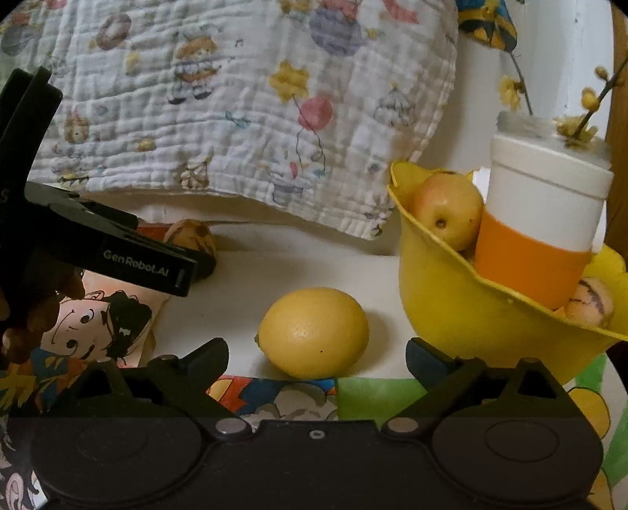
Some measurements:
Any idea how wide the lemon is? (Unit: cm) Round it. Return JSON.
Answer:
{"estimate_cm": 6}
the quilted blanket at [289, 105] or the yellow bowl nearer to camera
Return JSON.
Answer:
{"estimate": "yellow bowl"}
